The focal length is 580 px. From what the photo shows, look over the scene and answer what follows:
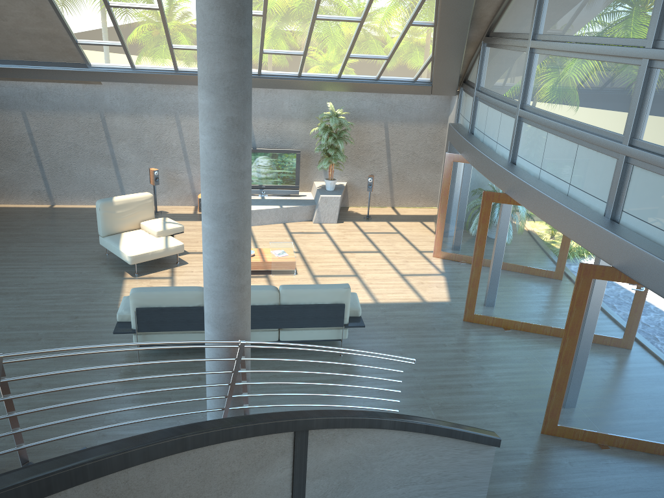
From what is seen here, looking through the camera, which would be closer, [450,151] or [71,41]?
[71,41]

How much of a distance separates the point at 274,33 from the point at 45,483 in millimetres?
8655

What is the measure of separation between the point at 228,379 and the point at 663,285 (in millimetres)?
3686

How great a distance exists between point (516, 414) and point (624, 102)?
11.4ft

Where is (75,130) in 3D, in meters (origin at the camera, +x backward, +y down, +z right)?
(-11.92, -2.47, -5.32)

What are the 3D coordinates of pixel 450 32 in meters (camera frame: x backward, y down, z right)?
(-9.32, -3.52, 1.93)

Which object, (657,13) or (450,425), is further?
(657,13)

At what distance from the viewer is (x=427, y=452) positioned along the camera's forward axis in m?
4.29

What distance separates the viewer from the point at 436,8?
8.69 metres

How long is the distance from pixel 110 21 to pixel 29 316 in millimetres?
4622

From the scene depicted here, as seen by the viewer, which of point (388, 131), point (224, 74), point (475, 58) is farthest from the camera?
point (388, 131)

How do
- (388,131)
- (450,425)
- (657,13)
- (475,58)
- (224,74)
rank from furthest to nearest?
(388,131), (475,58), (657,13), (450,425), (224,74)

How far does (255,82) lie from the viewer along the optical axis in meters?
11.1

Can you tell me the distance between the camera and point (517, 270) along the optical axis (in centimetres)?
799

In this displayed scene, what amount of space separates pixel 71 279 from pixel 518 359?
676 cm

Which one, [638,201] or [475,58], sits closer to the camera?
[638,201]

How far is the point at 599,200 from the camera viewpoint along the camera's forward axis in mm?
6017

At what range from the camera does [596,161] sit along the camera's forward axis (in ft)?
19.9

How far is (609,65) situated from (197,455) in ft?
18.0

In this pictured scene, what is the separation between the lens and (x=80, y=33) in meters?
9.24

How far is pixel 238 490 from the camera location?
3.06 meters

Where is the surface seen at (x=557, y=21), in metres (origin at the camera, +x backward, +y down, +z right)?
(-6.93, -2.75, 2.72)

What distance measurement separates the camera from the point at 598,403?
232 inches
